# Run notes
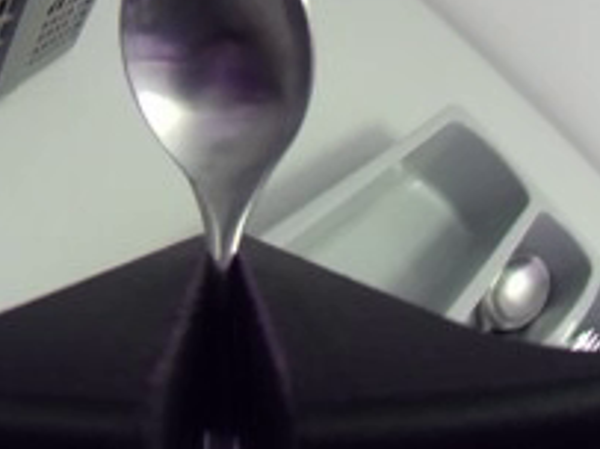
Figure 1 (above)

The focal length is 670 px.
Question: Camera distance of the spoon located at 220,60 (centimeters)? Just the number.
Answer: 9

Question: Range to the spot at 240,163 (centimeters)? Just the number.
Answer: 10

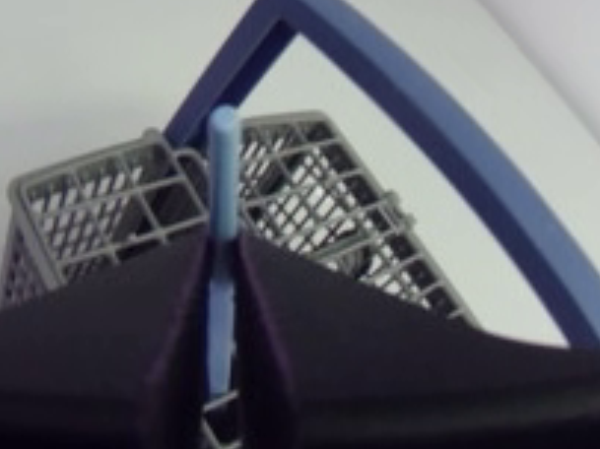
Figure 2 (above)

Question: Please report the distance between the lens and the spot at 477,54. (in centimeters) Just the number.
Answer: 65

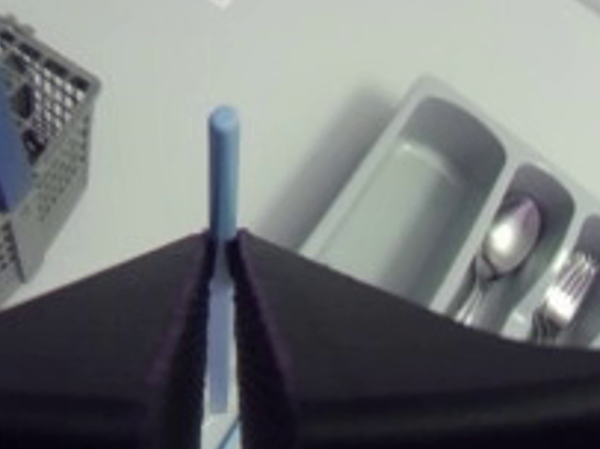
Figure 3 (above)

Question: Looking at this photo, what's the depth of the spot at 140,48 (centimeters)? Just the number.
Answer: 47

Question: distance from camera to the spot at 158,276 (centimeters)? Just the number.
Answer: 9

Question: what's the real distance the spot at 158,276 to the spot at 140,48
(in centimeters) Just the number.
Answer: 42

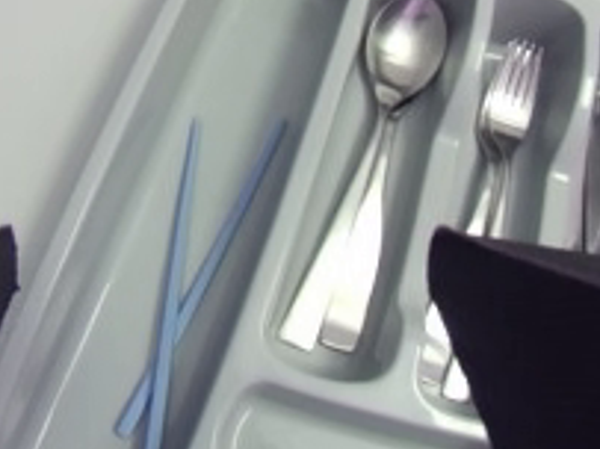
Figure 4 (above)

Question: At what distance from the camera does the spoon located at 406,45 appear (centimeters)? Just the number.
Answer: 35

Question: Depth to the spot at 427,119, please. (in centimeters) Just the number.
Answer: 35

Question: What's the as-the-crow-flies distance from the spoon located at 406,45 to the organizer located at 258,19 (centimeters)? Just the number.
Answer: 9

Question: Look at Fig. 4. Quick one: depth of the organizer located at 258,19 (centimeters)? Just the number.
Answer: 37

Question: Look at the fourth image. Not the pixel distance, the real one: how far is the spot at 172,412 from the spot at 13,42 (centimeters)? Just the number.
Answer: 22

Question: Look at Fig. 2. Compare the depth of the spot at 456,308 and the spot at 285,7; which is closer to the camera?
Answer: spot at 285,7

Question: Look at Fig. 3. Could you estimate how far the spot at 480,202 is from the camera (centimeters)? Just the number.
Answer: 45

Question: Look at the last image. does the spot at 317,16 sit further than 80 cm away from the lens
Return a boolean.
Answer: False

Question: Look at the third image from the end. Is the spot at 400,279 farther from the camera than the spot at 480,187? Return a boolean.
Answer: True

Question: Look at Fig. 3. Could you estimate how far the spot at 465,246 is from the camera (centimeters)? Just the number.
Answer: 42

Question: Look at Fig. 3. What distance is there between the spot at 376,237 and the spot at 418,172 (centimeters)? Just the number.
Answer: 6

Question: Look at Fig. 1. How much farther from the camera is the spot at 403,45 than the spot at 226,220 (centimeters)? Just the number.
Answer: 50

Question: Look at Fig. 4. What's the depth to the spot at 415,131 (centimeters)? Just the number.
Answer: 35

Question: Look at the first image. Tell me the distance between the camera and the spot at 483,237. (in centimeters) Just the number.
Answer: 43

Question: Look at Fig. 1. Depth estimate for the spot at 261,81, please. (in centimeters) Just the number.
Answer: 9

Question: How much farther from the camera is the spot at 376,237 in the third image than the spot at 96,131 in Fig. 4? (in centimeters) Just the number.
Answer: 13

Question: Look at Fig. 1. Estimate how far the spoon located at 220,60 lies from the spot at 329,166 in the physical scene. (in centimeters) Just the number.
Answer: 34

